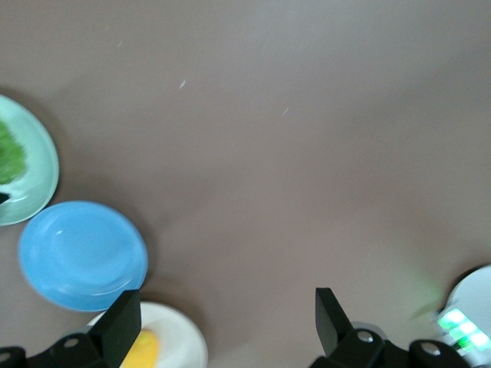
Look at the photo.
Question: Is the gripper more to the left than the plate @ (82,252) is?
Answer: Nope.

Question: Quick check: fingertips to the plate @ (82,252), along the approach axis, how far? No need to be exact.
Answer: 0.32m.

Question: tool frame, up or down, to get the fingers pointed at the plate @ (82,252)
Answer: Down.

